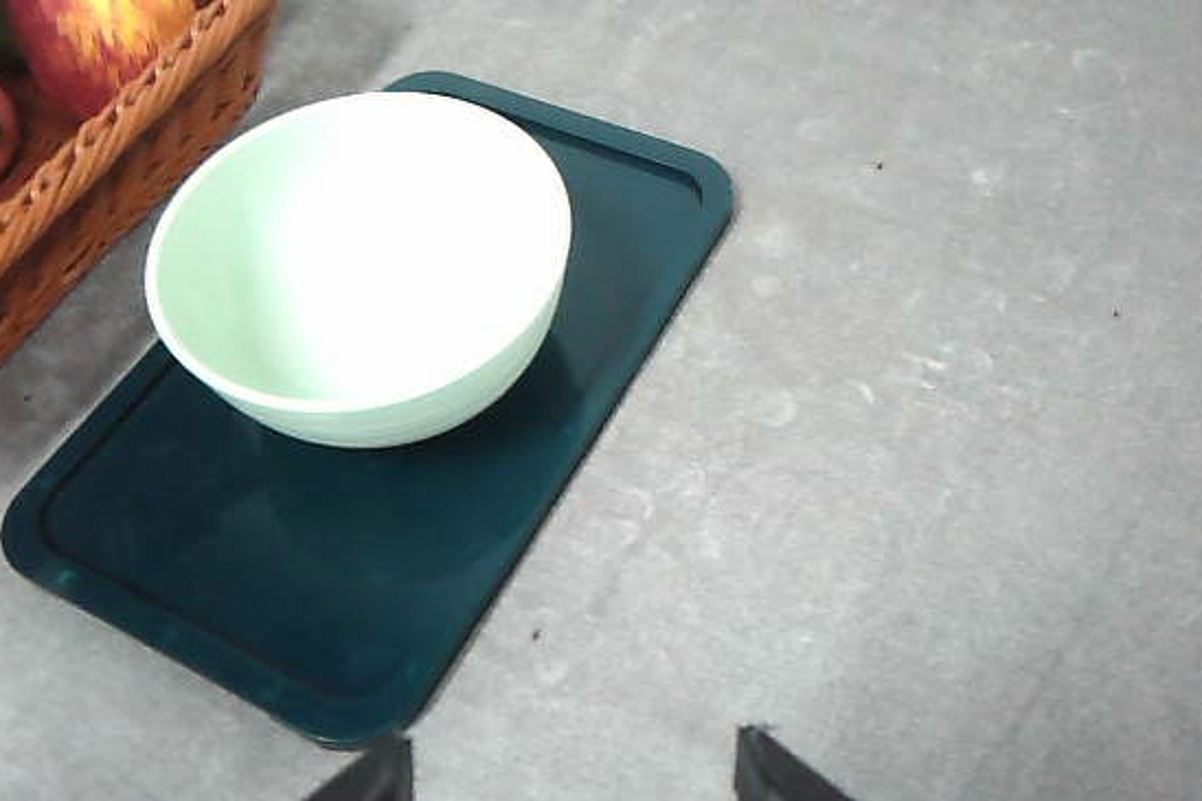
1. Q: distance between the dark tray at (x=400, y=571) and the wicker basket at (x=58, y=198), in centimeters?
It comes to 17.1 centimeters.
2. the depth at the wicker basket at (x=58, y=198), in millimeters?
The camera is 334 millimeters from the wicker basket at (x=58, y=198).
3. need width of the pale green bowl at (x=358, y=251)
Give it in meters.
I'd put it at 0.131 meters.
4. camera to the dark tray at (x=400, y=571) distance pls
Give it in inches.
I'd say 12.6 inches.
